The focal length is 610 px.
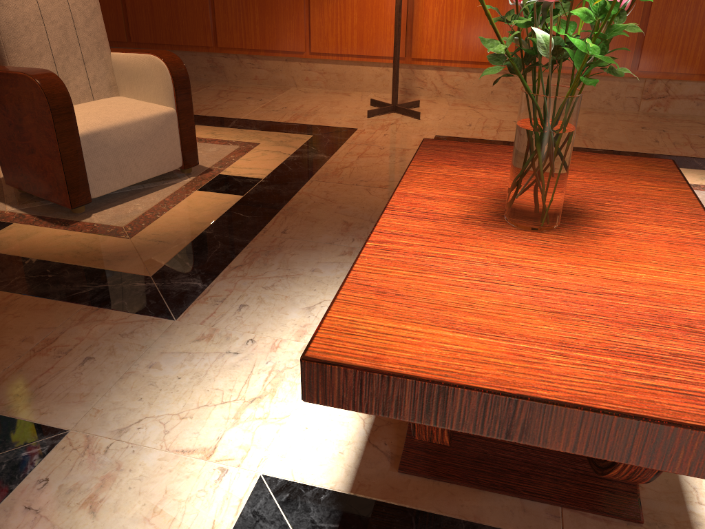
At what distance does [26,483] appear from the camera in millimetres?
1351

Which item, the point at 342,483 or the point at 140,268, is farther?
the point at 140,268

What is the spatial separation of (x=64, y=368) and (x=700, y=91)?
4.34 m

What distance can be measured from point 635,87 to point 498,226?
3.63 metres

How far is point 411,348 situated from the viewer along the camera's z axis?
921mm

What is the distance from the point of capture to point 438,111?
171 inches

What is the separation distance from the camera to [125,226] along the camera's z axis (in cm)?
255

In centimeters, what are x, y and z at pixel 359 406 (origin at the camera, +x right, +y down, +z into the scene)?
(1, 25, 91)

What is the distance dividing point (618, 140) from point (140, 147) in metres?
2.78

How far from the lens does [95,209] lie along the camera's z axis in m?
2.71

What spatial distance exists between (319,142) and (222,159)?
62 cm

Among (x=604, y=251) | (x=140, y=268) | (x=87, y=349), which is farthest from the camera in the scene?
(x=140, y=268)

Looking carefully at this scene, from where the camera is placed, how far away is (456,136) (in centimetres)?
380

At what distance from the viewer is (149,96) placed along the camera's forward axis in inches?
118

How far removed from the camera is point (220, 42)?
4.96 m

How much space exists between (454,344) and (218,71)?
15.3 feet

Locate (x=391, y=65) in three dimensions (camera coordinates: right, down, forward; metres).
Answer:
(0.30, -1.35, 4.73)

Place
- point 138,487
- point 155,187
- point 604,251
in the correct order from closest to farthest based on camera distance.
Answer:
point 604,251, point 138,487, point 155,187

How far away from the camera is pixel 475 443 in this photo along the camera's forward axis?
56.3 inches

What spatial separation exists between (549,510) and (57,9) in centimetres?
281

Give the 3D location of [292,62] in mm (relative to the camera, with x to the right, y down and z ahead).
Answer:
(-481, -1434, 4925)

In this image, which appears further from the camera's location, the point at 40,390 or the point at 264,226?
the point at 264,226

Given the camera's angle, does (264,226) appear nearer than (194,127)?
Yes
